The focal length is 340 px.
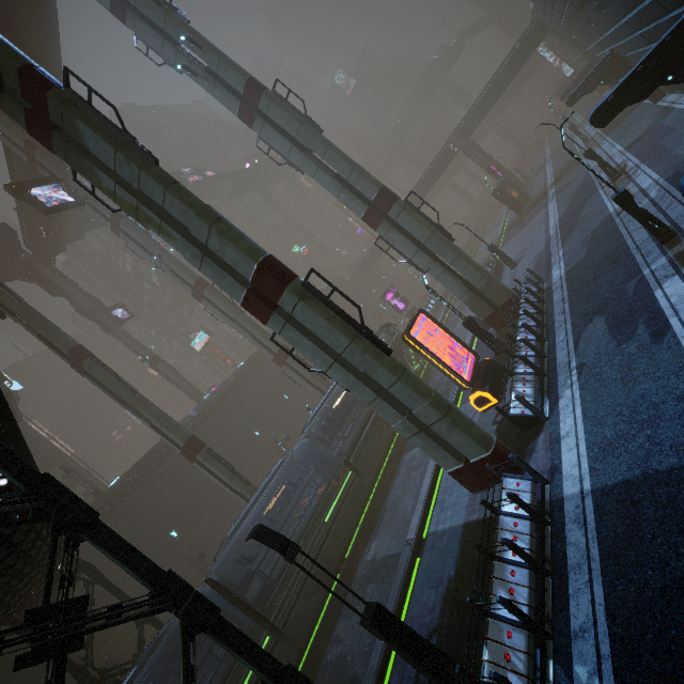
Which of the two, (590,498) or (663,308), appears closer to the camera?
(590,498)

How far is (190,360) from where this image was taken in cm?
7400

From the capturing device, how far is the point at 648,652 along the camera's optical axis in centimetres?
545

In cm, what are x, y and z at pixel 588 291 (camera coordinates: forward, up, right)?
(1450, 215, 1044)

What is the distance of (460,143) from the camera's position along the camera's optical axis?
1826 inches

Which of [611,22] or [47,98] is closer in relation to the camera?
[47,98]

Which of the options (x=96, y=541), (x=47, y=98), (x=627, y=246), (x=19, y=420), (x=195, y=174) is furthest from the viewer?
(x=195, y=174)

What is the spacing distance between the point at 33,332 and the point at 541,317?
2970cm

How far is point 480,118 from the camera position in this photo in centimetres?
4231

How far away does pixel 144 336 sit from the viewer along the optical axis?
3110 inches

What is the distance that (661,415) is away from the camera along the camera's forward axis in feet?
26.2

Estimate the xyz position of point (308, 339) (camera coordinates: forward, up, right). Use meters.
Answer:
(11.02, 0.09, -1.09)

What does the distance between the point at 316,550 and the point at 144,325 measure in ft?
234

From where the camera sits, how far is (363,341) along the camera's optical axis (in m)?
10.3

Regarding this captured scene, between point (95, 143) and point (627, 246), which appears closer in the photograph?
point (95, 143)

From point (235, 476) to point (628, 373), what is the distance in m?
20.2

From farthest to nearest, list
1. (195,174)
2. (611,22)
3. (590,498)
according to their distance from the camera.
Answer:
1. (195,174)
2. (611,22)
3. (590,498)

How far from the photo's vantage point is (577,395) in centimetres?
1074

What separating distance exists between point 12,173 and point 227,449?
3447cm

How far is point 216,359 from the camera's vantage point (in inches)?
2724

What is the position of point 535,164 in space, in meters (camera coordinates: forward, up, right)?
(53.88, 28.03, 30.56)

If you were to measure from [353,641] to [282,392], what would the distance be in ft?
98.2

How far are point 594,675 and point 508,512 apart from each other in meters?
3.34
